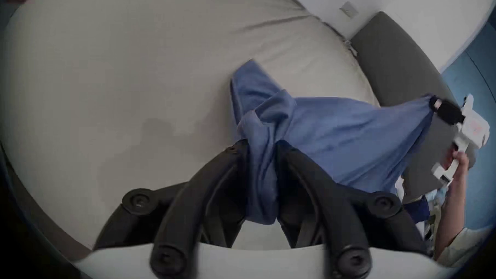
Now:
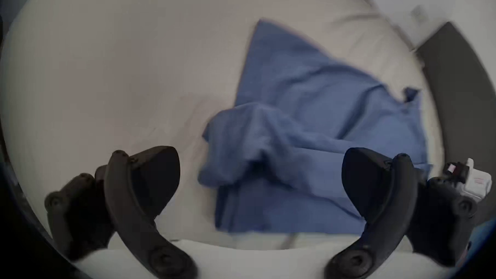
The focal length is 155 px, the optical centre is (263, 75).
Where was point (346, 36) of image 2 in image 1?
[255, 40]
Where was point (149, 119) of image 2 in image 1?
[126, 99]
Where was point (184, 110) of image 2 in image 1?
[143, 93]
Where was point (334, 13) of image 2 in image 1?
[248, 23]
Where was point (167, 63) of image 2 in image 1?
[132, 70]
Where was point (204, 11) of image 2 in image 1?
[149, 37]
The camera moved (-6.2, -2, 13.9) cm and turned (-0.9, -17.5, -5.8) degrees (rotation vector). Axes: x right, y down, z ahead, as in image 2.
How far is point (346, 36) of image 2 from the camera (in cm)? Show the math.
Same point in image 1: (255, 40)
Lens distortion: too large to triangulate
Estimated depth ~ 31.8 cm
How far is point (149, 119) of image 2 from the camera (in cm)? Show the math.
Same point in image 1: (126, 99)
Lens distortion: too large to triangulate
Estimated depth ~ 10.3 cm
